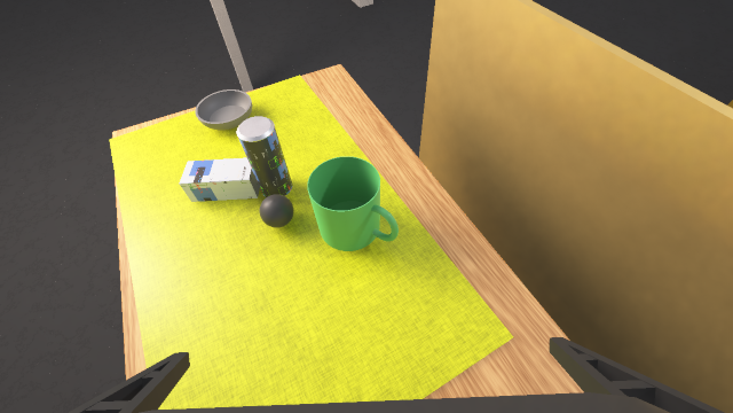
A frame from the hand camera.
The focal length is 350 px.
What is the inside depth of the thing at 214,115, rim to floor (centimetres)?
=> around 2.6cm
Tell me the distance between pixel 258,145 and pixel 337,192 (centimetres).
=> around 13.7cm
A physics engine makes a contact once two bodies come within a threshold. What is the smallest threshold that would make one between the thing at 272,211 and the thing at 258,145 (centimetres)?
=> around 1.7cm
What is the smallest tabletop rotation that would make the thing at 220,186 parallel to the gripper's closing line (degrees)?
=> around 0°
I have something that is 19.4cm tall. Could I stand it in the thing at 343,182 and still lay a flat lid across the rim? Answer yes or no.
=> no
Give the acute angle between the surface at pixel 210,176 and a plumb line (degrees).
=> around 88°
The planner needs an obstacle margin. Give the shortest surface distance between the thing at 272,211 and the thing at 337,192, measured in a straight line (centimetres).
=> around 3.8cm
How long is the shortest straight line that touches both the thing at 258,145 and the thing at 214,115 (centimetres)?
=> around 14.8cm
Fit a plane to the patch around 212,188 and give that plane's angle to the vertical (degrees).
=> around 0°
